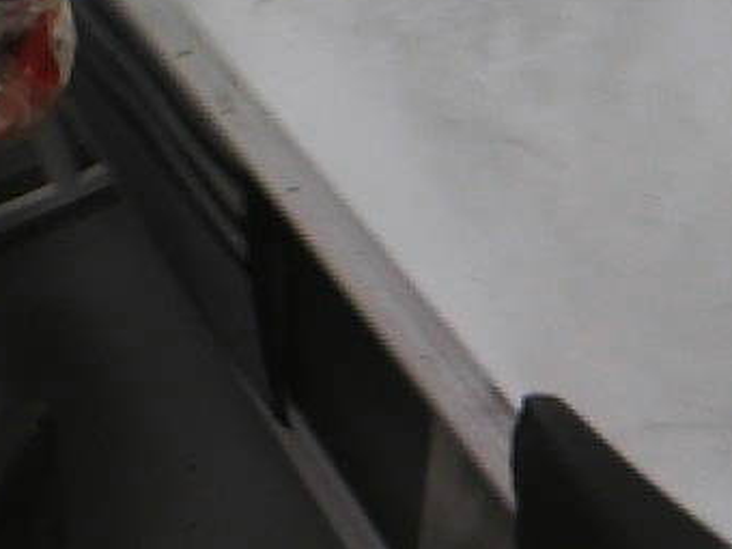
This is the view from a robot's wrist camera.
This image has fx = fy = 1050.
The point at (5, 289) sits 47.7 inches from the camera.
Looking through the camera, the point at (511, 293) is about 11.8 inches away.
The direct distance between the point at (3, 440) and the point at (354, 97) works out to 9.6 inches.
